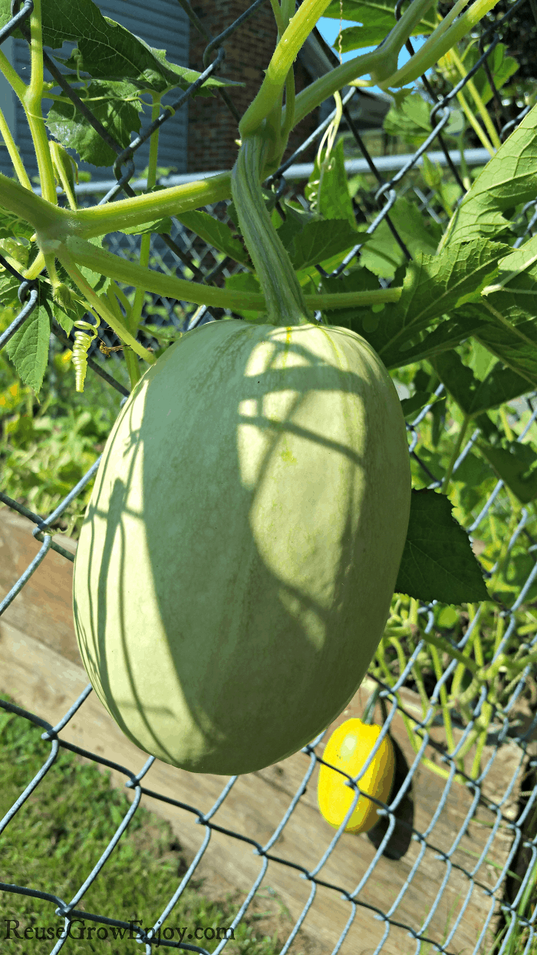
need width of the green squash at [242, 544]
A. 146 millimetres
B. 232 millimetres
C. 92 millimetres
A.

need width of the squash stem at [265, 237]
16 millimetres

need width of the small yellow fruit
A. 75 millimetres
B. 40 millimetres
A.

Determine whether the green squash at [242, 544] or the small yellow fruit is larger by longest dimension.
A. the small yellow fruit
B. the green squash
B.

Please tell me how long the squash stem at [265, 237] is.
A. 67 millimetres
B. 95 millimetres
B.

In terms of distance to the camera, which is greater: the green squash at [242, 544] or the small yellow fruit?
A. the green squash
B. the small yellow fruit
B.

